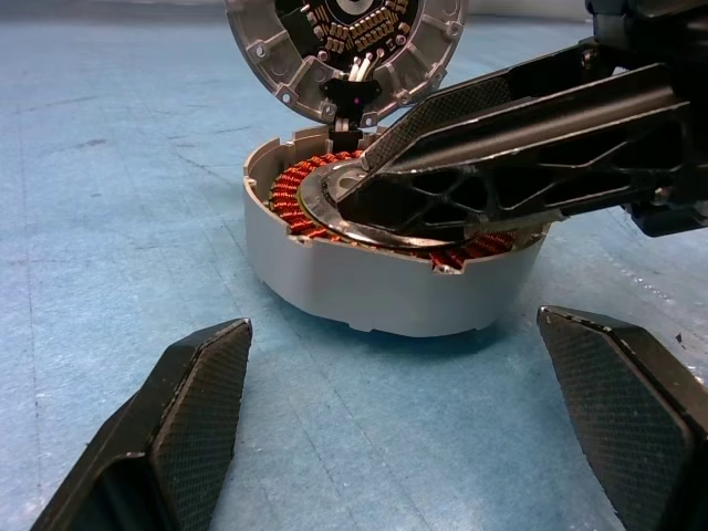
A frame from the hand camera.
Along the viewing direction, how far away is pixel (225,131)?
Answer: Around 0.238 metres.
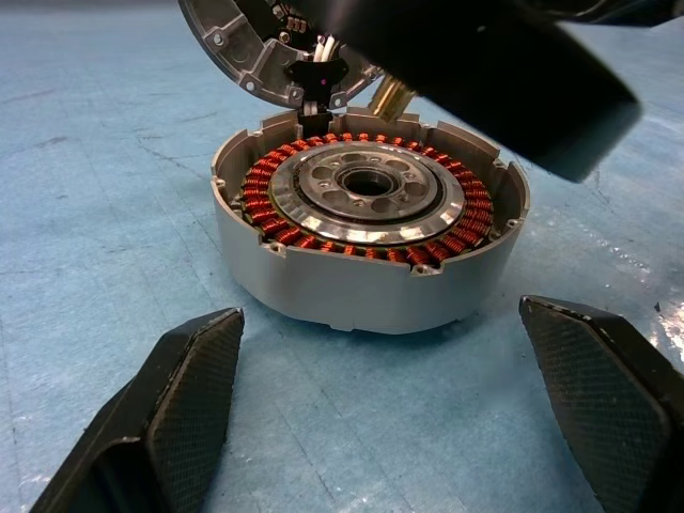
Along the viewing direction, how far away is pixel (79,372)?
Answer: Around 0.106 metres.
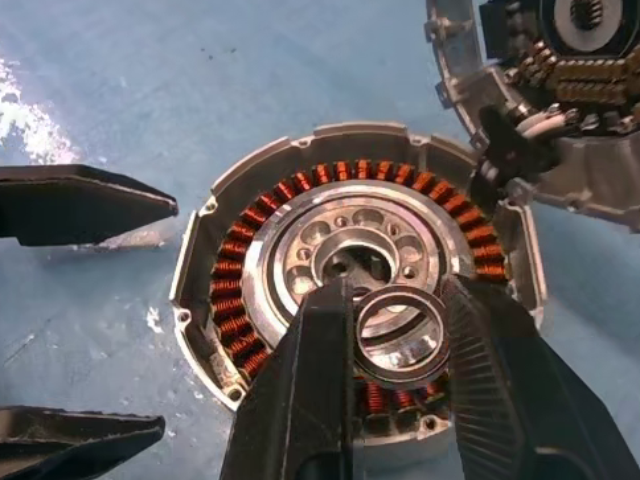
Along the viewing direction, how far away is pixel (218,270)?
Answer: Around 0.150 metres.
